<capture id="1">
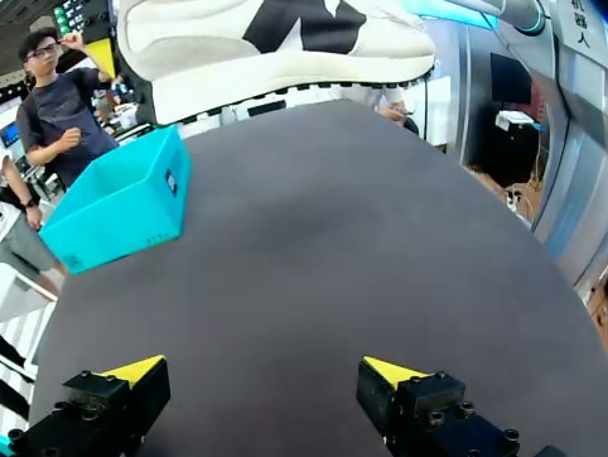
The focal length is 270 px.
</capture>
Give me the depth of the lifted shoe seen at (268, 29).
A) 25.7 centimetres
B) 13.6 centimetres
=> B)
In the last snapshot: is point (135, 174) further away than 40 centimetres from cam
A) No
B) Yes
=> B)
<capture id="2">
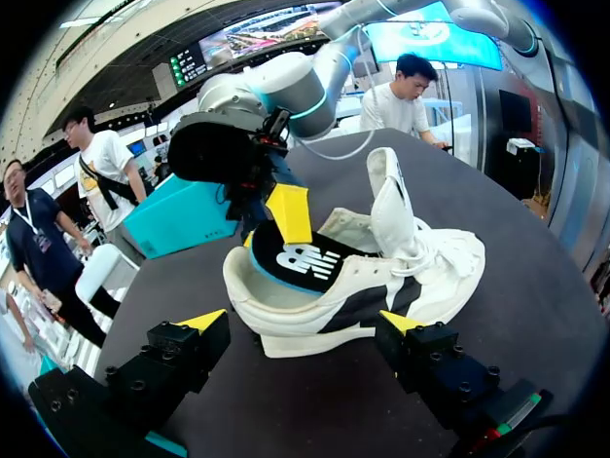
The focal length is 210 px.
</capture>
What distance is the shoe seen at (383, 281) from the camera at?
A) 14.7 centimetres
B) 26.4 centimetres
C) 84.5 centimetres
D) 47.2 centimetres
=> A)
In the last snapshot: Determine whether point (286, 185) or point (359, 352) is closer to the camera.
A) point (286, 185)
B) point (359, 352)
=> A)
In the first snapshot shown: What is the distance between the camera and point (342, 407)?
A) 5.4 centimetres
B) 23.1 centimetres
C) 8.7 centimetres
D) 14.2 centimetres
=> B)
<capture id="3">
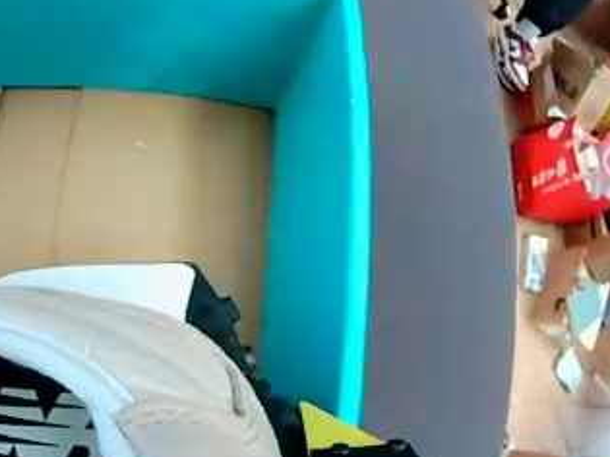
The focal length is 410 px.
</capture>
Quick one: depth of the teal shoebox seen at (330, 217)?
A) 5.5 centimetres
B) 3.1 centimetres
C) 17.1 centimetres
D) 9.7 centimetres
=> C)
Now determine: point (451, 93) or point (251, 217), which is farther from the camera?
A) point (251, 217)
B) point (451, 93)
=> B)
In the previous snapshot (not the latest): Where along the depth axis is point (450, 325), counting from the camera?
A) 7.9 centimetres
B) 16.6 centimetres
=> B)
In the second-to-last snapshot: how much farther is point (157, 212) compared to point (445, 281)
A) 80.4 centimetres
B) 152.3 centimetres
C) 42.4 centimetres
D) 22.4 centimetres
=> D)
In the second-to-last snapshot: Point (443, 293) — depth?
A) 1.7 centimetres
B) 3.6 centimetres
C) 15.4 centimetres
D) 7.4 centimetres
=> C)
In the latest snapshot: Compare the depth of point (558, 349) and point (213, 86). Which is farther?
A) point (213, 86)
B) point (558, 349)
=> B)
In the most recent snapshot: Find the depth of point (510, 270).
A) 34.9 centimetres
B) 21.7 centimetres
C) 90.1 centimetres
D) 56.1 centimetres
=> A)
